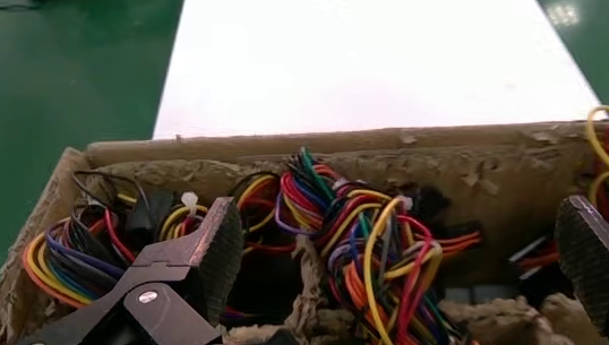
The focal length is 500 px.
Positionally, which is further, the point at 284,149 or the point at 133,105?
the point at 133,105

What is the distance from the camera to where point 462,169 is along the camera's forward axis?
226mm

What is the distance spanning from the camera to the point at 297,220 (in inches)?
8.17

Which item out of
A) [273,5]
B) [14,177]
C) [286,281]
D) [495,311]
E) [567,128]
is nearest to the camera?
[495,311]

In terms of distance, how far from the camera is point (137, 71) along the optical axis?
6.194 feet

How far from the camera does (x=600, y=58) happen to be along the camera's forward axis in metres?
1.68

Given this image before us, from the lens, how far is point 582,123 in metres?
0.22

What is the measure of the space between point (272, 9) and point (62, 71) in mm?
1414

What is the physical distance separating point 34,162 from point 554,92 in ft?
5.10

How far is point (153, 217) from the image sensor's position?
8.35 inches

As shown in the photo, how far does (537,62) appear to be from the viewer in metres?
0.64

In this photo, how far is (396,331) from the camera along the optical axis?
0.509ft

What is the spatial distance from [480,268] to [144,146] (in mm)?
185

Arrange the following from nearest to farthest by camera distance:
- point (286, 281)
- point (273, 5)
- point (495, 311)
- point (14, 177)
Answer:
1. point (495, 311)
2. point (286, 281)
3. point (273, 5)
4. point (14, 177)

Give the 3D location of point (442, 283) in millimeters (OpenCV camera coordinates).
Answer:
(78, 63, 272)

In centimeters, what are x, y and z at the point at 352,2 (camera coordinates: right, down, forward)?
(7.8, -26.6, 77.7)

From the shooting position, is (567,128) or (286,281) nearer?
(567,128)

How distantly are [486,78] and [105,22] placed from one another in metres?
1.87

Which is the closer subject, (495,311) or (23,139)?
(495,311)

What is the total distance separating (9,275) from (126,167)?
2.54 inches

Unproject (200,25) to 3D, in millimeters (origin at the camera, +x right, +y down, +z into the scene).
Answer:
(-153, -222, 774)

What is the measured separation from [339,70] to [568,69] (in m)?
0.31

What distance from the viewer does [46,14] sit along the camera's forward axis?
219.2 cm
